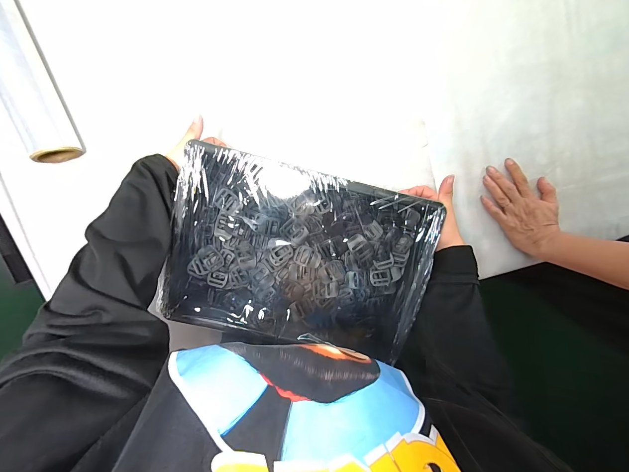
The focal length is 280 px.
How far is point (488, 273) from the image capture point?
19.89 inches

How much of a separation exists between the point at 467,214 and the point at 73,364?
0.55 meters

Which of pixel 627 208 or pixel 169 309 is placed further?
pixel 627 208

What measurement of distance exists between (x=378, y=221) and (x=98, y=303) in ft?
1.09

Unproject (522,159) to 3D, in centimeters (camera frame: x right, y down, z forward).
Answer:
(36.0, -13.2, 47.8)

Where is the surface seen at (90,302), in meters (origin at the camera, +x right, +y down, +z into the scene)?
(-0.203, 0.061, 0.250)

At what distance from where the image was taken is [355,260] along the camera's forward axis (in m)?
0.40

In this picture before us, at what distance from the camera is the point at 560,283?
63.9 cm

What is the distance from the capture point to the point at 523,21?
0.43 meters

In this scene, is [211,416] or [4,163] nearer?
[211,416]

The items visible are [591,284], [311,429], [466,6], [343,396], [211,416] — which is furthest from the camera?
[591,284]

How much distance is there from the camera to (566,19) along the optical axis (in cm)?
43.9

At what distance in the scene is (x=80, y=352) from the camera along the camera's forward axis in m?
0.21

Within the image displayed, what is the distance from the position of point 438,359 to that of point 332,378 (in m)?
0.18

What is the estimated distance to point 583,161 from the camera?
1.571 ft

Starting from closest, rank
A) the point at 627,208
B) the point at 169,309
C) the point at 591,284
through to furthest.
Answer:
the point at 169,309 → the point at 627,208 → the point at 591,284

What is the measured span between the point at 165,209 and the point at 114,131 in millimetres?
402

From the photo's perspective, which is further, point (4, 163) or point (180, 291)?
point (4, 163)

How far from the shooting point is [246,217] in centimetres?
38.7

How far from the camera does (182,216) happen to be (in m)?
0.35

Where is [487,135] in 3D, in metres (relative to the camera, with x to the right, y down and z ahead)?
(0.292, -0.169, 0.465)

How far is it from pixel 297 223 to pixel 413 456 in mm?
280

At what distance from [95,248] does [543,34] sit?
69.4 centimetres
